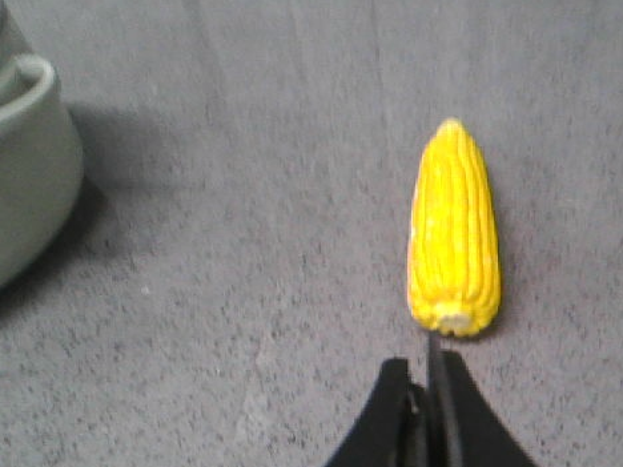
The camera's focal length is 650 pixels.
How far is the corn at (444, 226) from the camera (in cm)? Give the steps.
Physical size ≈ 4.8 cm
Edge pixels: (412, 226), (494, 226)
Apparent size = 494 − 412 = 82 px
Distance = focal length × physical size ÷ apparent size = 650 × 4.8 ÷ 82 = 38.0 cm
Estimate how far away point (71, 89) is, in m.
0.57
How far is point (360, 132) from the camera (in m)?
0.52
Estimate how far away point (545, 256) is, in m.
0.41
